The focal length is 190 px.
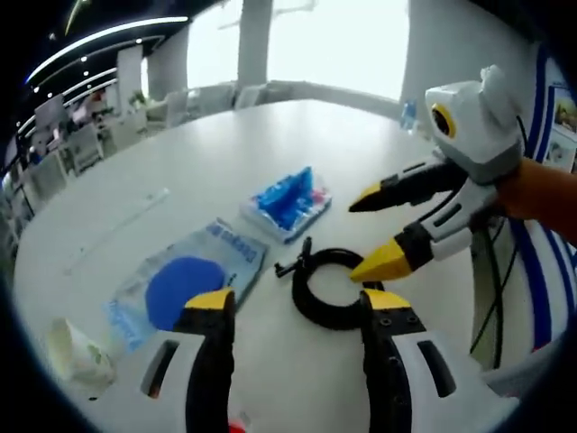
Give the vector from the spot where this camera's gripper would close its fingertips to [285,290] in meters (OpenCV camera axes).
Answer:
(-0.010, 0.039, 0.079)

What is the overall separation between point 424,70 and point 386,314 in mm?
2192

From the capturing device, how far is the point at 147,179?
0.363 meters

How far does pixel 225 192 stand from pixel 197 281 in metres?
0.192

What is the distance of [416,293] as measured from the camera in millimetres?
200

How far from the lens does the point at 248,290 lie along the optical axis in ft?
0.651

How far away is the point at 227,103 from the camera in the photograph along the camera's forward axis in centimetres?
196.4

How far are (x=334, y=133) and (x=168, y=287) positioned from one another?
2.329 feet

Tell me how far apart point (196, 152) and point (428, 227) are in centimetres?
56.9

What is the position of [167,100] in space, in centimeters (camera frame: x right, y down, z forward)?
(-198.9, -170.9, 206.5)

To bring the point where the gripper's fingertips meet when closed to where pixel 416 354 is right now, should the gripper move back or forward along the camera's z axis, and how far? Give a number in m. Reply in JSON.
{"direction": "back", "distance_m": 0.079}

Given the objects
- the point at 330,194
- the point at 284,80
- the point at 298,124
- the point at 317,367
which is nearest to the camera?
the point at 317,367

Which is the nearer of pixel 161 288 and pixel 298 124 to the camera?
pixel 161 288

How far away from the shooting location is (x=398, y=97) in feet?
5.023

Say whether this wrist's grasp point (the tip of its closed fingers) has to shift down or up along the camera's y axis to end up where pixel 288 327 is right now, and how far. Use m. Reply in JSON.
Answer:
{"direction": "down", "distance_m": 0.067}

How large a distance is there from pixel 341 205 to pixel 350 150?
0.302 meters

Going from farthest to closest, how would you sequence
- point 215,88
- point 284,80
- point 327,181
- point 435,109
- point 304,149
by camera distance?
point 284,80 > point 215,88 > point 304,149 > point 327,181 > point 435,109

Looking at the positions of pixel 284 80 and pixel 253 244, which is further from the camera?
pixel 284 80

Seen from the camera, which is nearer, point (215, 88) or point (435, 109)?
point (435, 109)

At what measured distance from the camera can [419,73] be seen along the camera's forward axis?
1.228 m

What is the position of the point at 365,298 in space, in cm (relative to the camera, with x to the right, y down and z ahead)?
(4.1, 5.1, 10.0)

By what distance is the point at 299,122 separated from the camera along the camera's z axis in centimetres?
79.0

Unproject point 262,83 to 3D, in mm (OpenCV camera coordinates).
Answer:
(-483, -1828, 2256)

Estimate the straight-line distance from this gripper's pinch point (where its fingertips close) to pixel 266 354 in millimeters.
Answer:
92

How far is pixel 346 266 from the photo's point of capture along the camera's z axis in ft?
0.767

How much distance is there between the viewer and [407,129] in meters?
1.076

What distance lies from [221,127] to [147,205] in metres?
0.514
